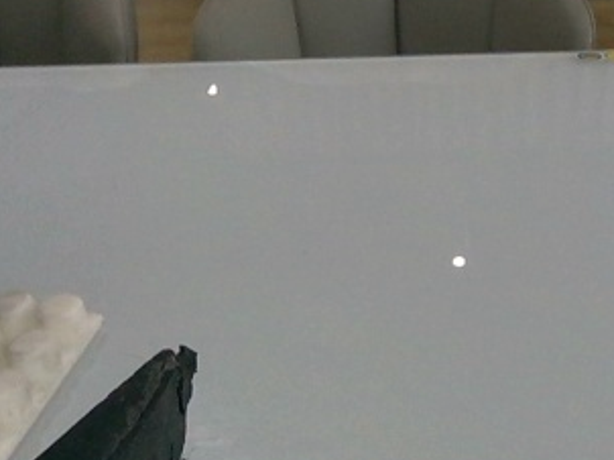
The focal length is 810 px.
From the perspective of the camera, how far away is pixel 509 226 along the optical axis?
586 mm

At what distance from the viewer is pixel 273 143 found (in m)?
0.727

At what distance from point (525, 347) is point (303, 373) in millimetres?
133

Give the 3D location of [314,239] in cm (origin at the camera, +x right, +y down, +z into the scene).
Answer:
(0.6, 0.6, 59.6)

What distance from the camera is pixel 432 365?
47.5 centimetres

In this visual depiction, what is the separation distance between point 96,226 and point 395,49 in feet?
1.729

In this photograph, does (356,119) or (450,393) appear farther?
(356,119)

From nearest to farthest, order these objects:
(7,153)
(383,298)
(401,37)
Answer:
1. (383,298)
2. (7,153)
3. (401,37)

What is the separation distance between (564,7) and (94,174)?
1.821 feet

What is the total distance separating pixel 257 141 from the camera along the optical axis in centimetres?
73.3

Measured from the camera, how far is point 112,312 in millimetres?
543

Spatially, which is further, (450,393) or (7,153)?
(7,153)

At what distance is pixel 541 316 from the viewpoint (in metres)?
0.501

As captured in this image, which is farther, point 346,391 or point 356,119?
point 356,119

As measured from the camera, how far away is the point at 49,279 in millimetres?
580

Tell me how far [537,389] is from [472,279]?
10.7 centimetres

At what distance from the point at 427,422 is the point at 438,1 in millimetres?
680

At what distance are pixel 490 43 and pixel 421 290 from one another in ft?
1.781

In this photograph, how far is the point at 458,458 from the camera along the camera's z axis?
0.417 meters

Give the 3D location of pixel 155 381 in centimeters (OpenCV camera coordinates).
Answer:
(-1.7, 1.7, 9.6)

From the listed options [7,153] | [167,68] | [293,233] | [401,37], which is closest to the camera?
[293,233]

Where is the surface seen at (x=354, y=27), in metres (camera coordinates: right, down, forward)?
(0.060, -0.255, 1.009)

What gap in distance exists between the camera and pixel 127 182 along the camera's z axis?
0.688 metres
